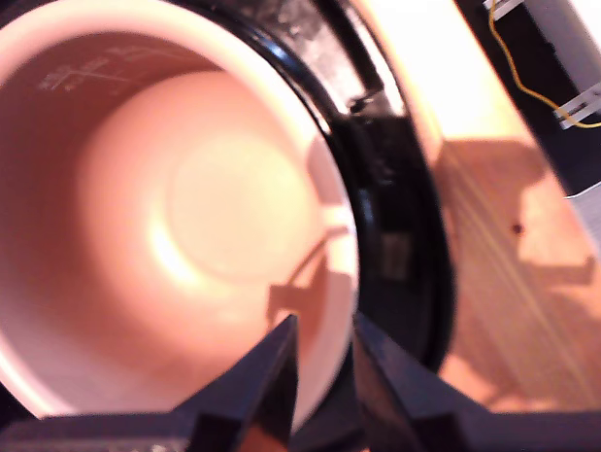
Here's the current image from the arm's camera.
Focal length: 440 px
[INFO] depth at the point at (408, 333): 15.9 centimetres
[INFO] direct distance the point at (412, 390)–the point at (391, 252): 7.2 centimetres
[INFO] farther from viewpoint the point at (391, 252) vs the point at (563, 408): The point at (563, 408)
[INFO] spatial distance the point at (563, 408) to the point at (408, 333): 22.6 centimetres
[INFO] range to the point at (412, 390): 8.6 centimetres
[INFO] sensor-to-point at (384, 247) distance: 15.3 centimetres
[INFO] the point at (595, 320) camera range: 29.1 centimetres
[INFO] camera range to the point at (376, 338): 11.1 centimetres
